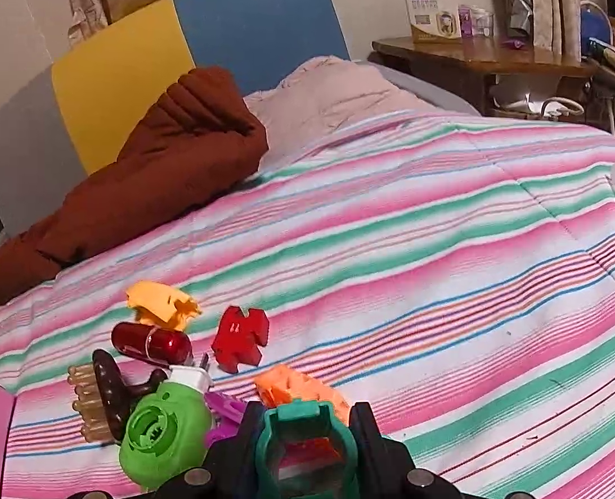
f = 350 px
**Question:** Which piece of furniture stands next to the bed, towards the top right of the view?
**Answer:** A brown wooden table

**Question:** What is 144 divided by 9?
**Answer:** 144 divided by 9 is 16.

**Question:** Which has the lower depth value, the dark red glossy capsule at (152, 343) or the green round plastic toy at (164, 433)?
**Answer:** green round plastic toy

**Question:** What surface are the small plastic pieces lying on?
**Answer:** They are lying on a bed covered with a striped sheet.

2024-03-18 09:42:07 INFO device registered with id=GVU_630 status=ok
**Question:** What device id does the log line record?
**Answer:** The log line records the device id GVU_630.

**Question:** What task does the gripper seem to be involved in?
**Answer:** It seems to be picking up or sorting small colourful plastic pieces.

